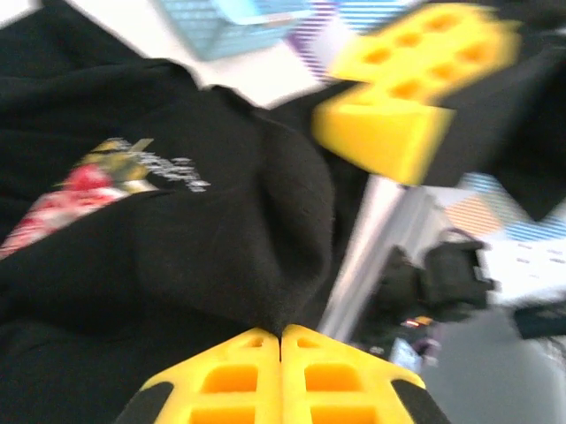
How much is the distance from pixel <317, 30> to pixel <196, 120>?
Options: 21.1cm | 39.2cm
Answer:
39.2cm
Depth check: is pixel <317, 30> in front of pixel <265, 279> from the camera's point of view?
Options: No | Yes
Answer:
No
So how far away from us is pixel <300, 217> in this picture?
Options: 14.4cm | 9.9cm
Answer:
9.9cm
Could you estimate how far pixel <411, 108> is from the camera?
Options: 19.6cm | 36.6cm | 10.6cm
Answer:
10.6cm
